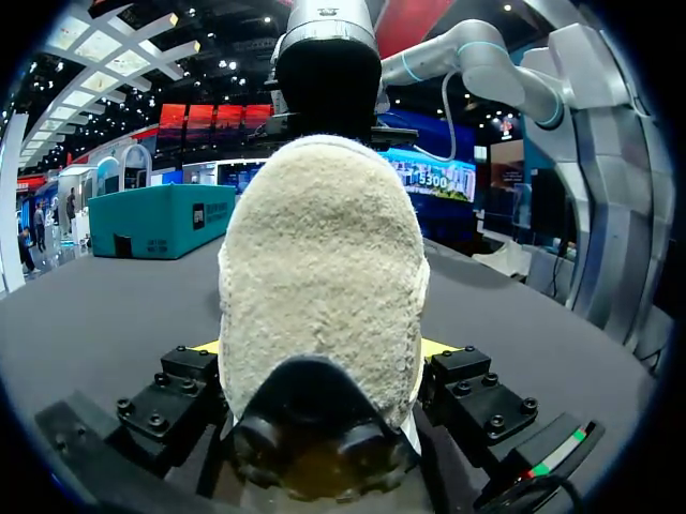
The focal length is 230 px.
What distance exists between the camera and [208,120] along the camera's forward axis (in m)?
4.040

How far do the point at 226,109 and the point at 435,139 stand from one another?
469.7 centimetres

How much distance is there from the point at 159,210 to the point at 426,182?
2480 mm

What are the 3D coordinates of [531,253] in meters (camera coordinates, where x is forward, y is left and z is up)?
(0.833, -0.988, 0.017)

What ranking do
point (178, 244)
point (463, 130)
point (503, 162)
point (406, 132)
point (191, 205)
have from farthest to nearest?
point (503, 162) > point (463, 130) > point (191, 205) > point (178, 244) > point (406, 132)

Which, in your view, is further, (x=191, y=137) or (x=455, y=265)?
(x=191, y=137)

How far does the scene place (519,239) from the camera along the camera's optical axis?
69.43 inches

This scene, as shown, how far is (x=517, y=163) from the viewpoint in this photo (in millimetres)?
3257

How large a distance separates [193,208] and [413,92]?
5098mm

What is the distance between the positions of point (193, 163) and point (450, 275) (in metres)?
5.724

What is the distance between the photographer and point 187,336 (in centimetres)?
15.1

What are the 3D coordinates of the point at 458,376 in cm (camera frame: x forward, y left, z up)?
(6.1, -4.1, -4.1)

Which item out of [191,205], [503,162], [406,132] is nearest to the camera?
[406,132]

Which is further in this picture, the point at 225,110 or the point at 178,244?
the point at 225,110

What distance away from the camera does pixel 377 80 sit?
0.371ft

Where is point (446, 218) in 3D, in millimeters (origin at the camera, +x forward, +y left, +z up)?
(2464, -1319, 450)

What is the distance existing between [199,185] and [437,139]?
2585 mm

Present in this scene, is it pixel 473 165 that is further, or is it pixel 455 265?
pixel 473 165

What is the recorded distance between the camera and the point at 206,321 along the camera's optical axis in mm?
178

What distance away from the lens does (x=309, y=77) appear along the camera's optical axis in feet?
0.356

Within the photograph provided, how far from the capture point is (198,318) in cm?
18.1

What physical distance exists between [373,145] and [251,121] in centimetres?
551.8

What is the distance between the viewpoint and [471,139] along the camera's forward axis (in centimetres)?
217.6
